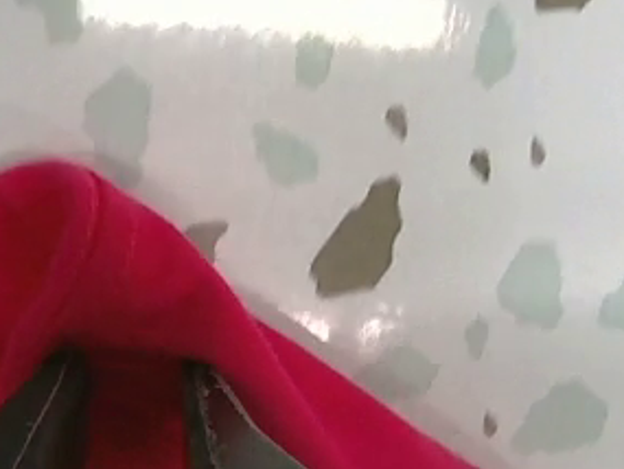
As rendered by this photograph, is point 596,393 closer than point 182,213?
No

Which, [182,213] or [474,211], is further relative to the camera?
[474,211]

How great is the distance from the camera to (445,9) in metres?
0.157

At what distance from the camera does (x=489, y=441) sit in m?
0.184

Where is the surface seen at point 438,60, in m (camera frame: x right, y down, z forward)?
(0.022, -0.031, 0.159)

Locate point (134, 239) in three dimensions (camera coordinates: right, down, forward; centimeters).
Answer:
(-2.9, 0.1, 13.6)

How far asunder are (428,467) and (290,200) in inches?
2.43

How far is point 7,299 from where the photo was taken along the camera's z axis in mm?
134

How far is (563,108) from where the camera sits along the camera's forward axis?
17.0cm

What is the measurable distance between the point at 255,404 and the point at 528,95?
7.7 centimetres

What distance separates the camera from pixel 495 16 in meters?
0.161

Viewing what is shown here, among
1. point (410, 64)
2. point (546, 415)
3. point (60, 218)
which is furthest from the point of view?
point (546, 415)

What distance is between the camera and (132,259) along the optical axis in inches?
5.35

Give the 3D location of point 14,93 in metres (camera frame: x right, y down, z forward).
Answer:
(-0.048, -0.023, 0.134)

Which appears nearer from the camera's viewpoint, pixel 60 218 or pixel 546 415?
pixel 60 218

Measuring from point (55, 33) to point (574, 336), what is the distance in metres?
0.120

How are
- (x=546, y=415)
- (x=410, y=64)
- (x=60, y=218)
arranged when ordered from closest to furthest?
(x=60, y=218), (x=410, y=64), (x=546, y=415)

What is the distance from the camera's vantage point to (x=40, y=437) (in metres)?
0.101

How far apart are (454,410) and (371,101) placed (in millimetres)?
66

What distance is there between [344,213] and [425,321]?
2.8cm

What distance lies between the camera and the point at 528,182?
172 mm

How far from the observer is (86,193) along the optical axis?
0.132 m
